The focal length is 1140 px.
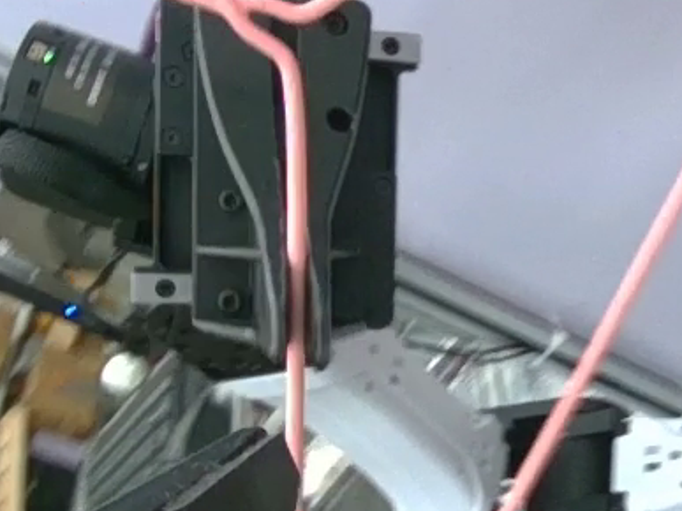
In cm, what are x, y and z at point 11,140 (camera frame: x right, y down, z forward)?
(-11.1, -3.9, 43.6)

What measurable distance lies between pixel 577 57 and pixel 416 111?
115mm

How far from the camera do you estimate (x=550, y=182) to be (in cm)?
81.6

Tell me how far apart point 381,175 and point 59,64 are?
0.426 feet

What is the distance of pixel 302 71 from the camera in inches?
13.92

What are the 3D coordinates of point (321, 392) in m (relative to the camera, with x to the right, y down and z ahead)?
(-0.007, 0.064, 0.545)

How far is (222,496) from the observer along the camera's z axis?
13.0cm

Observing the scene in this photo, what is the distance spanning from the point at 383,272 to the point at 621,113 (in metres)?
0.46

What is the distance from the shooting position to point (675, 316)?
89.0 cm

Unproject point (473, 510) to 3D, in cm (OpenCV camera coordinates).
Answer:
(7.1, 13.7, 60.5)

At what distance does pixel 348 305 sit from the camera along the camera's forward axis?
364mm

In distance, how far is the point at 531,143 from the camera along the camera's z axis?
0.80 metres

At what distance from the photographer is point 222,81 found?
357 mm

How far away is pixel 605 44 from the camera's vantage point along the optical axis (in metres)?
0.75

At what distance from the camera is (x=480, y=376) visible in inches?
34.51
